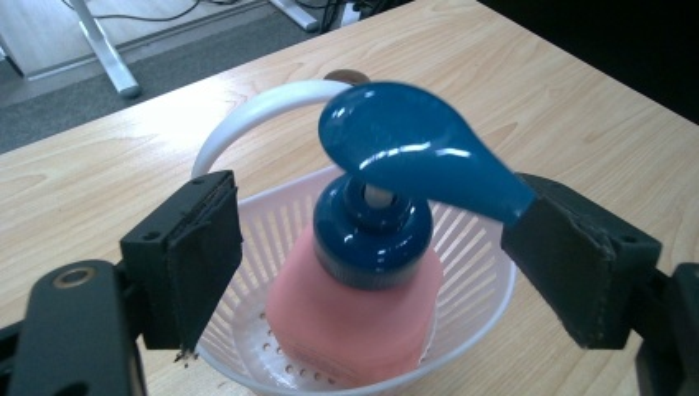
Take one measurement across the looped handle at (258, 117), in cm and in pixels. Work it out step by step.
True size ~ 5.2 cm
Endpoints: (199, 153), (323, 79)
Size in the image = sqrt((323 - 199)**2 + (153 - 79)**2) = 144 px
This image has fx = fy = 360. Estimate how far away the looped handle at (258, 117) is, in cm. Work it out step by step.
Distance from the camera = focal length * true size / size in the image = 360 * 5.2 / 144 = 13.0 cm
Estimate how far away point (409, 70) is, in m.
0.372
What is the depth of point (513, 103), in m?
0.352
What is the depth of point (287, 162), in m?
0.293
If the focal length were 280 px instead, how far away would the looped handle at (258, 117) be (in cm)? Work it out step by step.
Distance from the camera = focal length * true size / size in the image = 280 * 5.2 / 144 = 10.1 cm
